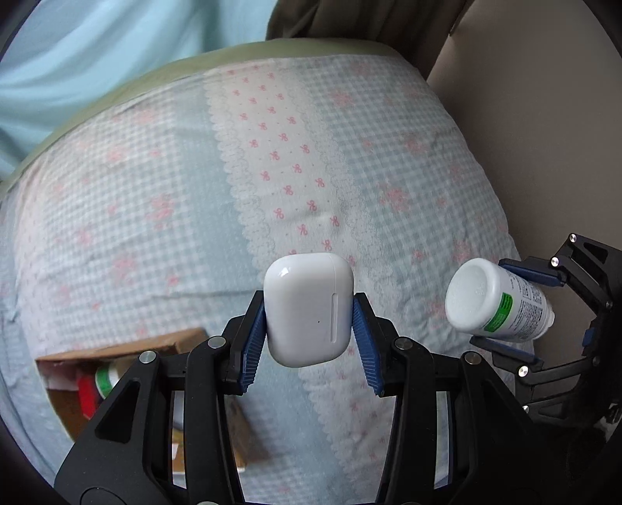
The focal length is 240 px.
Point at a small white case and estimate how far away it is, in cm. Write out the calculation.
Location: (307, 290)
Edges: (265, 313), (352, 306)
Apparent span = √((352 − 265)² + (313 − 306)²) = 87 px
True span ≈ 3.9 cm
Depth = focal length × true span / apparent span = 240 × 3.9 / 87 = 10.8 cm
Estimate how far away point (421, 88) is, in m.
0.439
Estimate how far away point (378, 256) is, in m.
0.336
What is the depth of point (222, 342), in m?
0.074
